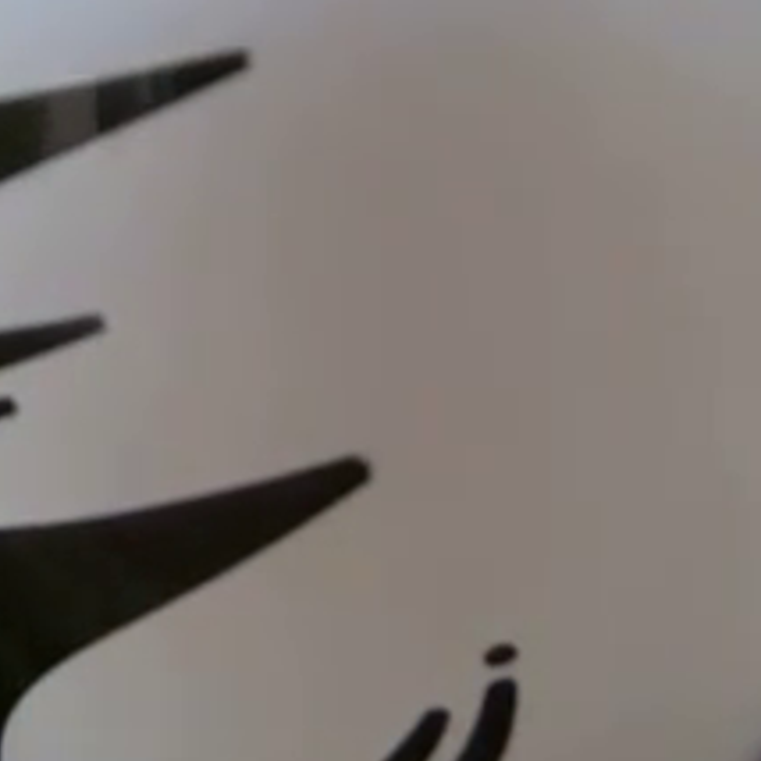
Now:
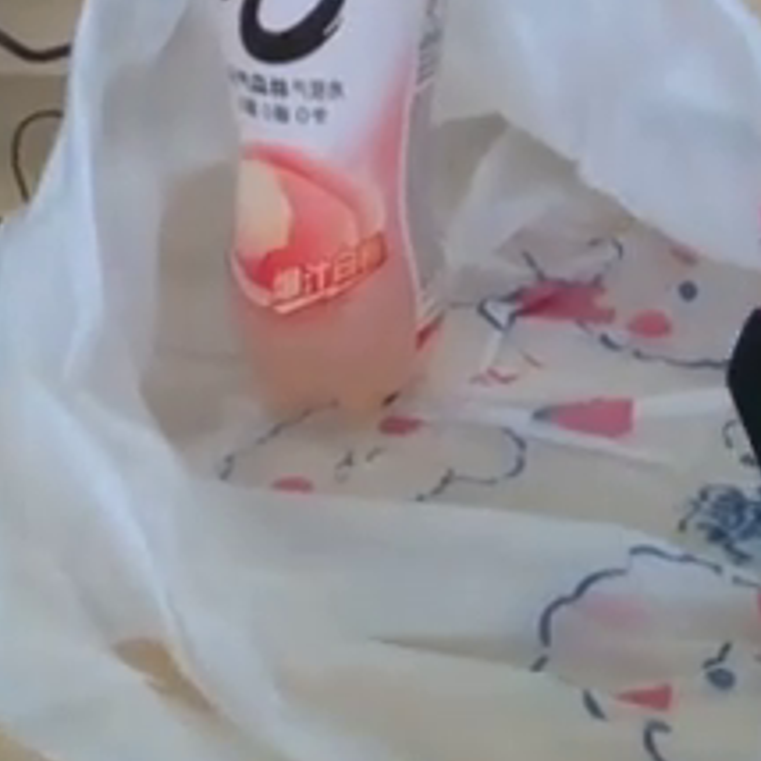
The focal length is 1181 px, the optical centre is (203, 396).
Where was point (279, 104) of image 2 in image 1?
hidden
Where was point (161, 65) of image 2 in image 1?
hidden
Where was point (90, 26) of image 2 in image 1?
hidden
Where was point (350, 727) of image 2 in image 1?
out of view
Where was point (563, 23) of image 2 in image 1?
hidden
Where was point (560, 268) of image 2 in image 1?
out of view
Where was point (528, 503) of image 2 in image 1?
out of view
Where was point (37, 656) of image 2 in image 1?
out of view
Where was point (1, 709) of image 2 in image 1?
out of view
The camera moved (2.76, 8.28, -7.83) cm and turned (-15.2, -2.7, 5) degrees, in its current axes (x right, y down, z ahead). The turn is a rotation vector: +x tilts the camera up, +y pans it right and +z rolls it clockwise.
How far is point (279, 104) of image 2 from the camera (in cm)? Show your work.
Match in image 1: hidden, so can't triangulate
Depth by eye ≈ 33.0 cm
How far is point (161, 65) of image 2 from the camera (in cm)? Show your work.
Match in image 1: hidden, so can't triangulate
Depth by eye ≈ 41.1 cm
